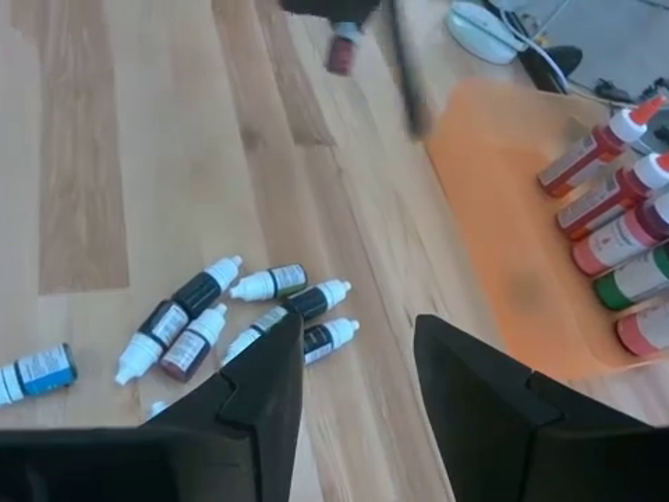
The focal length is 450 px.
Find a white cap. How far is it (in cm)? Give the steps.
Location: (142, 353)
Endpoints: (123, 383), (150, 339)
Size in pixels = sqrt((150 - 123)**2 + (383 - 339)**2) = 52 px
Actual size ~ 2.5 cm
Distance from the camera = focal length * actual size / size in pixels = 450 * 2.5 / 52 = 21.6 cm
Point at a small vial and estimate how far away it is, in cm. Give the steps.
Location: (41, 371)
Endpoints: (7, 364), (20, 399)
Size in pixels = sqrt((20 - 7)**2 + (399 - 364)**2) = 37 px
Actual size ~ 1.7 cm
Distance from the camera = focal length * actual size / size in pixels = 450 * 1.7 / 37 = 20.7 cm
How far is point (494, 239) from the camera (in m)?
0.347
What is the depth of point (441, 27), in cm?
55.4
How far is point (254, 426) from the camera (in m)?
0.059
